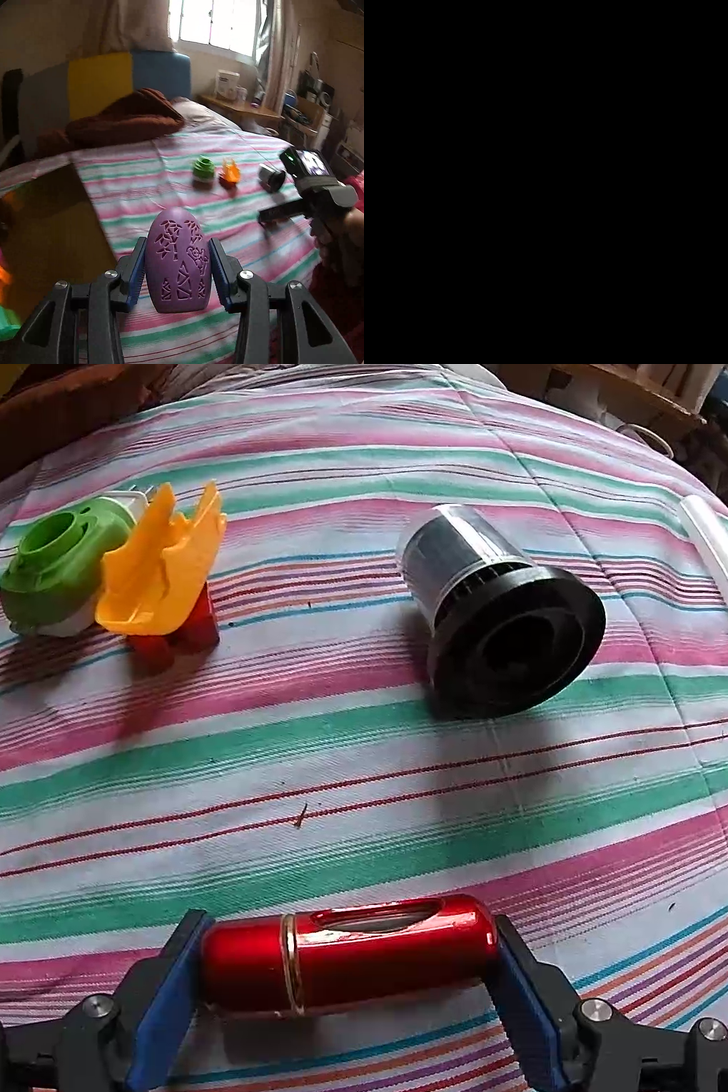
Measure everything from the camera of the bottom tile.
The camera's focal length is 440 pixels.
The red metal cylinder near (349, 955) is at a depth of 88 mm.
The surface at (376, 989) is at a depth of 87 mm.
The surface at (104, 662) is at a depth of 147 mm.
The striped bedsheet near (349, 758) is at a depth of 135 mm.
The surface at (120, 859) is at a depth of 114 mm.
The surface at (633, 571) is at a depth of 201 mm.
